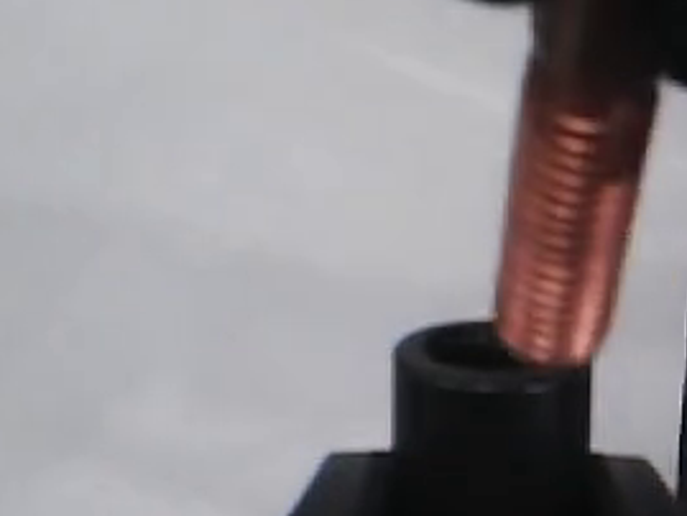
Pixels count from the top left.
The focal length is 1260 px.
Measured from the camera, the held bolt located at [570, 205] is 11.0 cm away.
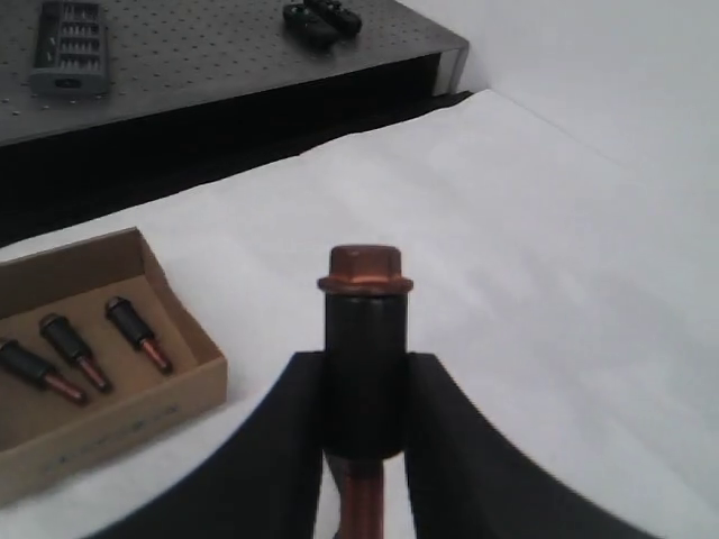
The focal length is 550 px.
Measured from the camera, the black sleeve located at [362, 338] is 10.9 cm away.
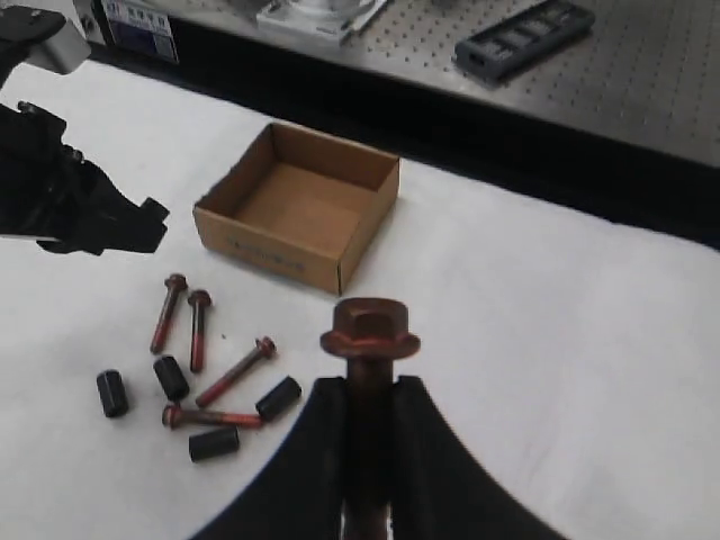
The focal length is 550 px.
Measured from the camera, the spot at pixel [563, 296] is 51.2 cm away.
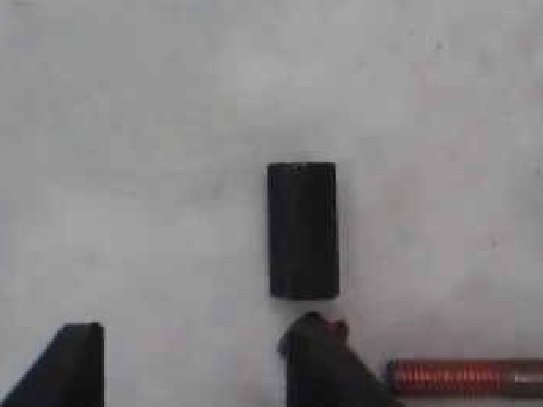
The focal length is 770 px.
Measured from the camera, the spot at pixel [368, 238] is 19.9 cm away.
